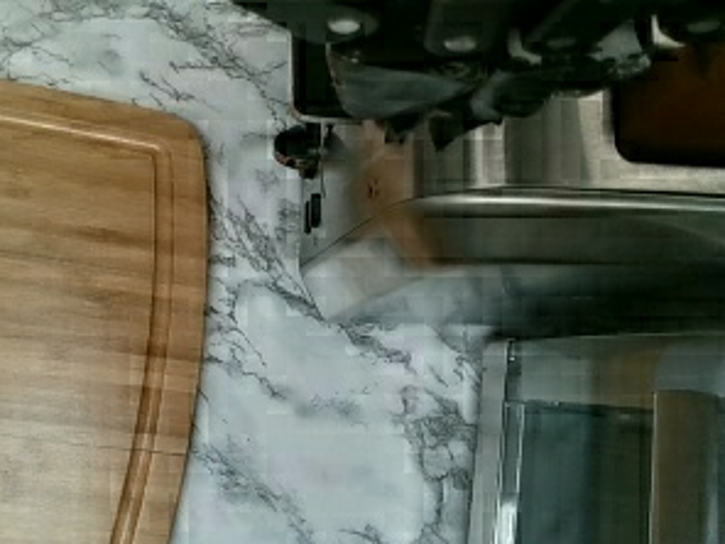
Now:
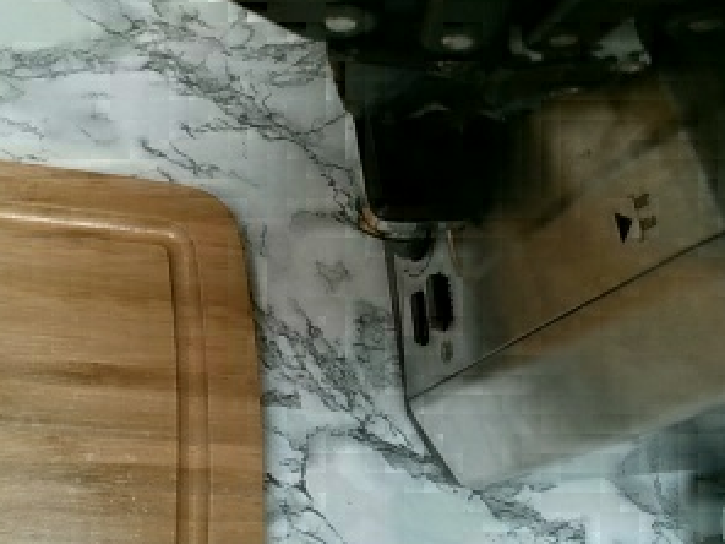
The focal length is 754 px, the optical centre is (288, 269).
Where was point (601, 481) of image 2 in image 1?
[425, 327]
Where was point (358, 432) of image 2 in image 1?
[272, 285]
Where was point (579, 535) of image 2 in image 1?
[405, 359]
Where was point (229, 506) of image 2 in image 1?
[182, 321]
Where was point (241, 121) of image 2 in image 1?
[212, 61]
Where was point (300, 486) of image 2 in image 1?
[230, 315]
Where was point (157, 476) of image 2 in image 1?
[139, 300]
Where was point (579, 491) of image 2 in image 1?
[411, 333]
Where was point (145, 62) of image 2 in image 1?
[146, 11]
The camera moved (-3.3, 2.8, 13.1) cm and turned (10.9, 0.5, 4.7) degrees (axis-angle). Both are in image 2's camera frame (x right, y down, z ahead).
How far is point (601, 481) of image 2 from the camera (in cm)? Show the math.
In image 1: (425, 327)
Lens distortion: small
With the camera's turn undone = (425, 327) rotated by (-10.9, -0.5, -4.7) degrees = (433, 463)
Parallax in x = 433 − 601 = -168 px
Pixels from centre = 433 − 288 = 145 px
Depth = (focal length × move right − pixels from centre × move ahead) / parallax = (754 × (-3.3) − 145 × 13.1) / (-168) = (-2488.2 − 1899.5) / (-168) = -4387.7 / (-168) = 26.1 cm
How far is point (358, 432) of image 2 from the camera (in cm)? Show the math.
In image 1: (272, 285)
Lens distortion: small
With the camera's turn undone = (272, 285) rotated by (-10.9, -0.5, -4.7) degrees = (272, 432)
Parallax in x = 272 − 358 = -86 px
Pixels from centre = 272 − 288 = -16 px
Depth = (focal length × move right − pixels from centre × move ahead) / parallax = (754 × (-3.3) − (-16) × 13.1) / (-86) = (-2488.2 − (-209.6)) / (-86) = -2278.6 / (-86) = 26.5 cm
